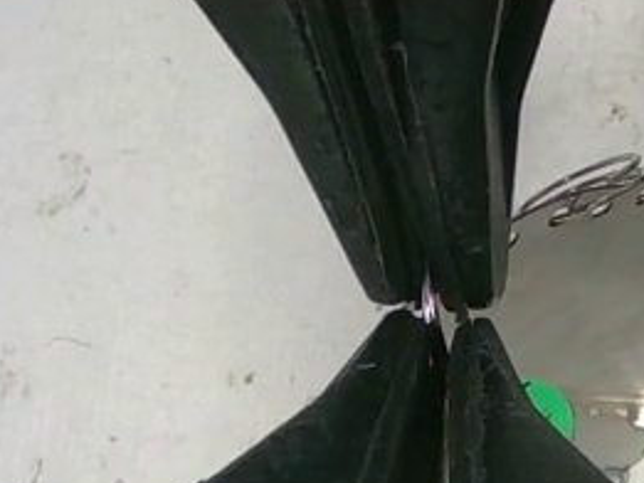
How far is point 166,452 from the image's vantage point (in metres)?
0.358

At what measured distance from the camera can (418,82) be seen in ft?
0.381

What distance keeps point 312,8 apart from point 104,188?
0.951 ft

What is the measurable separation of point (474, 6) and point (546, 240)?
0.247 ft

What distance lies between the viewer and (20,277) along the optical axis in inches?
15.57

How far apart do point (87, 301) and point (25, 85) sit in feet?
0.296

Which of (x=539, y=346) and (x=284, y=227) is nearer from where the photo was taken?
(x=539, y=346)

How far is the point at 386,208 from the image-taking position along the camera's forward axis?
0.436 feet

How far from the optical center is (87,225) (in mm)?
390

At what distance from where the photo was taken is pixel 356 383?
0.373 feet

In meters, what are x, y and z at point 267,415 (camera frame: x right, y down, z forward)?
(-0.016, 0.055, 0.347)

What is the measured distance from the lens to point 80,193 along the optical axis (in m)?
0.394

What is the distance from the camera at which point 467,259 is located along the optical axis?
0.444 ft

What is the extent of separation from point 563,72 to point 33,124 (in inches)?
7.75

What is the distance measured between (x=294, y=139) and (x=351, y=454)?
4.6cm

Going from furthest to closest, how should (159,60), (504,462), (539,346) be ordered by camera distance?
(159,60)
(539,346)
(504,462)

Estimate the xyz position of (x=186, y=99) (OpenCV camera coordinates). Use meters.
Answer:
(-0.046, -0.050, 0.386)

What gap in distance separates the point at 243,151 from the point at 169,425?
0.309ft

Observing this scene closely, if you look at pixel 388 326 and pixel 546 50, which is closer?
pixel 388 326

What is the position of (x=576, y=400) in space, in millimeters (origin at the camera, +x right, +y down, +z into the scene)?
(46, 29, 189)

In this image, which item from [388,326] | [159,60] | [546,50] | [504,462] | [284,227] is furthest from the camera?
[159,60]

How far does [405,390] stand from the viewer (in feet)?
0.373

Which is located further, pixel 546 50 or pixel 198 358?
pixel 198 358
